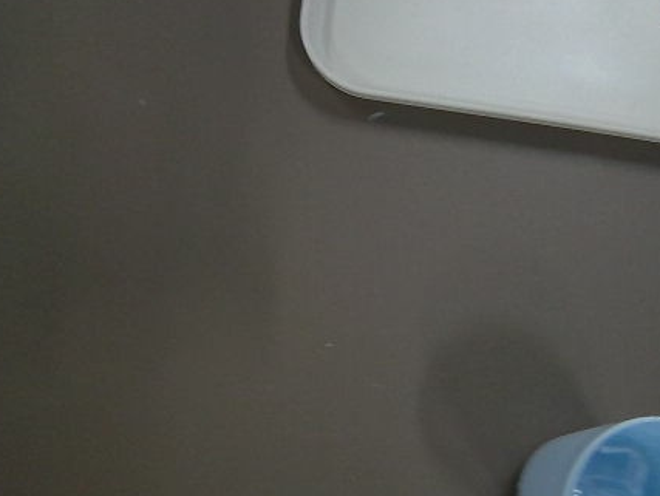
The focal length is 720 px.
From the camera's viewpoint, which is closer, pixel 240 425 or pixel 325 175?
pixel 240 425

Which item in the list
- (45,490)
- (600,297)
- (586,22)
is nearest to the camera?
(45,490)

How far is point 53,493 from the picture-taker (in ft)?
1.011

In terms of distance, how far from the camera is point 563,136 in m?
0.357

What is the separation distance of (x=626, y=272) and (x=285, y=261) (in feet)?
0.546

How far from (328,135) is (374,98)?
0.093 ft

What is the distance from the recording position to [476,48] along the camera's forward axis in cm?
36.2

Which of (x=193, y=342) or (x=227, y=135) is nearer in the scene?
(x=193, y=342)

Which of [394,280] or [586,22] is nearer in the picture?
[394,280]

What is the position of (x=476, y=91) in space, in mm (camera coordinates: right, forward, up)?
(73, 357, 78)

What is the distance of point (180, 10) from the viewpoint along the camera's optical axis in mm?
357

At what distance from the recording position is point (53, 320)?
1.059 feet

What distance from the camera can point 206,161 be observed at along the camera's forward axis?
34.2 centimetres

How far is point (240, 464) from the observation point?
315 millimetres

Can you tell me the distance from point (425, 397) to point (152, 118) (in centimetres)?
18.2

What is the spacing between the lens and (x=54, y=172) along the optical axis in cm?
33.7

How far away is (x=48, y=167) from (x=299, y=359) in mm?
144

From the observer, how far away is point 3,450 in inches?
12.23

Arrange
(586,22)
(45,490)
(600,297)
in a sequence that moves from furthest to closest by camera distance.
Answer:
(586,22) > (600,297) > (45,490)

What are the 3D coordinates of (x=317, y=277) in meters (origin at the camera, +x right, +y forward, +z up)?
(-0.006, 0.334, -0.014)

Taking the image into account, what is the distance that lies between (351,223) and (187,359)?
9.7 centimetres

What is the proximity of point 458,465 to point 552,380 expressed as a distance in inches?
2.36

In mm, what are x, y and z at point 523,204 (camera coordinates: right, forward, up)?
(95, 348, 21)
